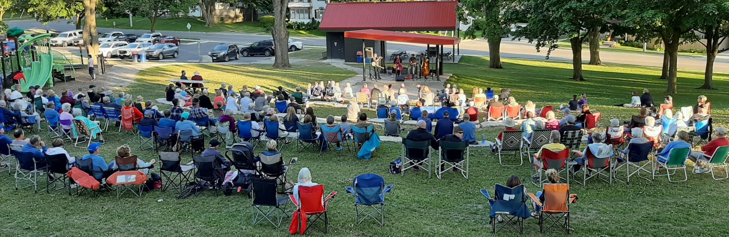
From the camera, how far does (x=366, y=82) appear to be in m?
27.4

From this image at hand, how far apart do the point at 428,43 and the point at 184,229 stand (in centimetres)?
1871

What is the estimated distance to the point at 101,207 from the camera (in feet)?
31.8

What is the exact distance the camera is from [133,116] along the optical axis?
50.0 feet

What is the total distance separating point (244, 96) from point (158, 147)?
176 inches

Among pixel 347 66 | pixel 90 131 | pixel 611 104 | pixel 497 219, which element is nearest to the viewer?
pixel 497 219

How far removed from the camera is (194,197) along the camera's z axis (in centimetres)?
1021

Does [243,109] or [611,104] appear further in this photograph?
[611,104]

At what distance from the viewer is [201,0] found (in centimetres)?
6531

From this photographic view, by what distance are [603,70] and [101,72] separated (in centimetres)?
3006

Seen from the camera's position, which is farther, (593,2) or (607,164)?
(593,2)

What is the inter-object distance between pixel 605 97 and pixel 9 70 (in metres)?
24.7

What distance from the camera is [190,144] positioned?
13.4m

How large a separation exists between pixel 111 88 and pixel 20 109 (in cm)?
885

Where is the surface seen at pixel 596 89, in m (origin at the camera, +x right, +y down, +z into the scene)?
(10.88, -1.38, 27.80)

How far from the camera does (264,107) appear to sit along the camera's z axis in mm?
15781

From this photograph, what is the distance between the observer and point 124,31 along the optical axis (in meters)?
59.9

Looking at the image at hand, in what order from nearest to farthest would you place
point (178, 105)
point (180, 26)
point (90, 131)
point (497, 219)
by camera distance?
point (497, 219), point (90, 131), point (178, 105), point (180, 26)

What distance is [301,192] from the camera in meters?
8.39

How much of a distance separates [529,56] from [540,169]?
1580 inches

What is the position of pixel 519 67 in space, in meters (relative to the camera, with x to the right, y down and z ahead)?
(10.31, -3.36, 39.44)

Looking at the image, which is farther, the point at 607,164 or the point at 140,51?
the point at 140,51

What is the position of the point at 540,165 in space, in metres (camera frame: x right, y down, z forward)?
(3.27, 0.87, 11.02)
